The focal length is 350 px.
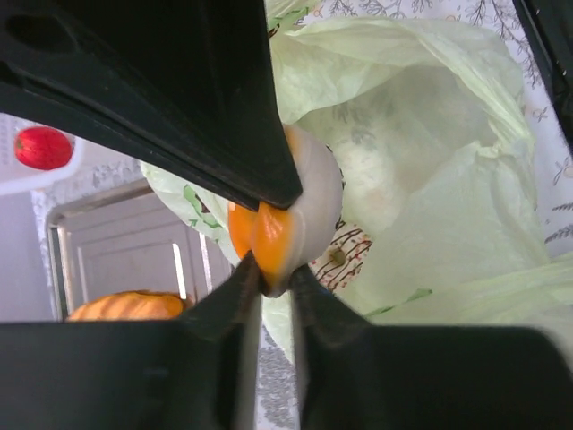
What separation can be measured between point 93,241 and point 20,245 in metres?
0.171

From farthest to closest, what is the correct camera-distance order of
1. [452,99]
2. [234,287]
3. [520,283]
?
[452,99], [520,283], [234,287]

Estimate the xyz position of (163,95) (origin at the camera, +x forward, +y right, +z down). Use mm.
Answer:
(74, -25, -26)

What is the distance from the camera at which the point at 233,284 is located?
103 mm

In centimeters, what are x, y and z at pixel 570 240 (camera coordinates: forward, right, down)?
(26.8, 22.5, 1.7)

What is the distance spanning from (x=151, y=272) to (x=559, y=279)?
43.4 centimetres

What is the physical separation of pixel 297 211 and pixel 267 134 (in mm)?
26

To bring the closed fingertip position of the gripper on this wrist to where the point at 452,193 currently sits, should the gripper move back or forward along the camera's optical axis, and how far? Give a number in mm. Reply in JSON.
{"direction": "forward", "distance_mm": 20}

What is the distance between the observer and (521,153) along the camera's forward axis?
0.155m

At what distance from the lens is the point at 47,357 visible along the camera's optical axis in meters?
0.031

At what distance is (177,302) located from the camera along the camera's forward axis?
0.437 metres

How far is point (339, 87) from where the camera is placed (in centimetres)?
26.1

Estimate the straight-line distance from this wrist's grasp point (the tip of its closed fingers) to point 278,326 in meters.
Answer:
0.061

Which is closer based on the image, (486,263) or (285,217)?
(285,217)

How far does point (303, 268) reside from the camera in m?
0.119

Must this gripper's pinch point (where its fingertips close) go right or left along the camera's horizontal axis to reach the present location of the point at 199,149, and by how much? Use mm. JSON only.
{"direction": "left", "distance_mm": 19}

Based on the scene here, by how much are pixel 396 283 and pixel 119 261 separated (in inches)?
16.95

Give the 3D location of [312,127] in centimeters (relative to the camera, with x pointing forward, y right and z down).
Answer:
(36.3, 3.5, -9.3)

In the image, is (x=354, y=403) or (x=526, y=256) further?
(x=526, y=256)

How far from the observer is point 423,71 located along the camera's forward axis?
0.314 m

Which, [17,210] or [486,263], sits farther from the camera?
[17,210]

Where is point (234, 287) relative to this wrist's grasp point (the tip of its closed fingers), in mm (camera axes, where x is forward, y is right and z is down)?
(-48, -12, 2)

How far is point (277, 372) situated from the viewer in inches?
15.16

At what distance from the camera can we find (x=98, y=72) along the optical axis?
0.065 meters

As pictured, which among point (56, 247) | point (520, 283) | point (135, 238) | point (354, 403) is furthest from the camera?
point (56, 247)

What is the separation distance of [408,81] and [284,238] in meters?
0.272

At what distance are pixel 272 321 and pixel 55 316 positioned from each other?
528mm
